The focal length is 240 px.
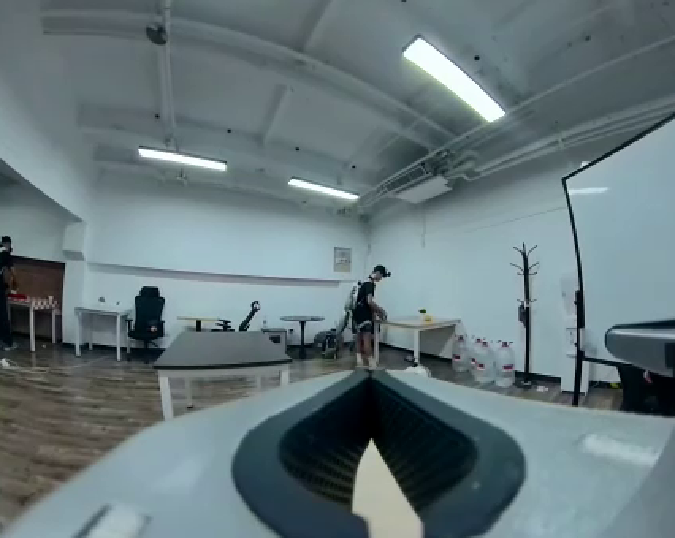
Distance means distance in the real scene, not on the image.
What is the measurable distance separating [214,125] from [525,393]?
517.7 cm

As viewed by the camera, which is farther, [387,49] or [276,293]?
[276,293]

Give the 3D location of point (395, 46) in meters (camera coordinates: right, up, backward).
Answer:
(0.523, 2.244, -1.799)

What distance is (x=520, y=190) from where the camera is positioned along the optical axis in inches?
100.40

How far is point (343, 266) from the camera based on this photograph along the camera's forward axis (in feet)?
17.549

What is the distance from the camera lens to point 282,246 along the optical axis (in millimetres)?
4759

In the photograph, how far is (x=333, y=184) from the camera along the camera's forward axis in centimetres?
405.3

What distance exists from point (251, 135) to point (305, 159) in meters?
0.921

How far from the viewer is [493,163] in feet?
7.942

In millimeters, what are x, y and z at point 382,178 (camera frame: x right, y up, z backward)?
(841, 1742, -4305)

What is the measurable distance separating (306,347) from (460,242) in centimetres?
350.4

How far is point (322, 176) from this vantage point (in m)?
3.929

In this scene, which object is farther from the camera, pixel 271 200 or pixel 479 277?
pixel 271 200

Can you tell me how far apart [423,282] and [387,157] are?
89.31 inches

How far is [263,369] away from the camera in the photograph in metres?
1.381

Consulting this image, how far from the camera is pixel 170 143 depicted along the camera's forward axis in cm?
278.6

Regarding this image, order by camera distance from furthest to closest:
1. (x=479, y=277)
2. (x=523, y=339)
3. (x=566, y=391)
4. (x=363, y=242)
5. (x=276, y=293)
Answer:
(x=363, y=242) → (x=276, y=293) → (x=479, y=277) → (x=523, y=339) → (x=566, y=391)

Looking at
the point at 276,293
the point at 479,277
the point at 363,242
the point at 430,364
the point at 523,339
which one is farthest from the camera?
the point at 363,242

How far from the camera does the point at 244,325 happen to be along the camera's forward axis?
3980mm

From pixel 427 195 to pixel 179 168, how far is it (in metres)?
4.254

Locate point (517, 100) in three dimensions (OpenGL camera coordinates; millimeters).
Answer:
(2244, 2156, -2117)

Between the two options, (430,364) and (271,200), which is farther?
(271,200)

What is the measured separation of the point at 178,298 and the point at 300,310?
7.466 ft
